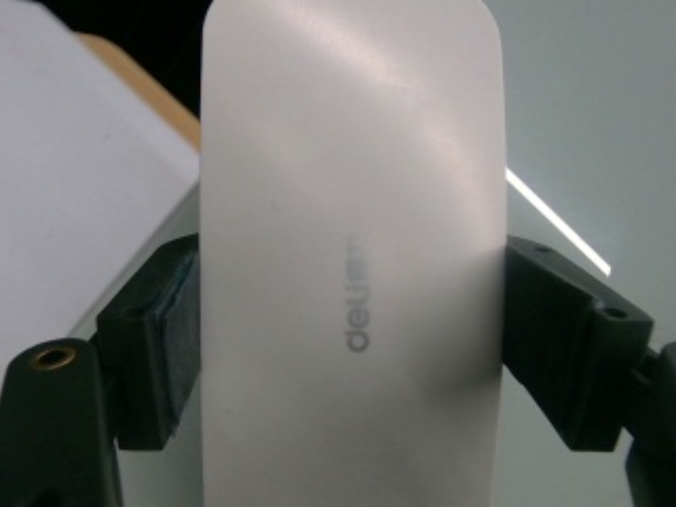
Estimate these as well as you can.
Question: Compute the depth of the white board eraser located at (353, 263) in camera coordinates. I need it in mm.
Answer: Around 90 millimeters

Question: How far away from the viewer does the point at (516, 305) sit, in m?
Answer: Around 0.091 meters

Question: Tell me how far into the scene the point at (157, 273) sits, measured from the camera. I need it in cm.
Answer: Around 8.1 centimeters

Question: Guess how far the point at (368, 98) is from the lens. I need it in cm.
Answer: Around 8.9 centimeters

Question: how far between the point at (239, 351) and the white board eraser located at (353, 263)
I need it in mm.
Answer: Around 29 millimeters

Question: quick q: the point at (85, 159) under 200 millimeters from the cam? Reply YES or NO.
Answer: NO

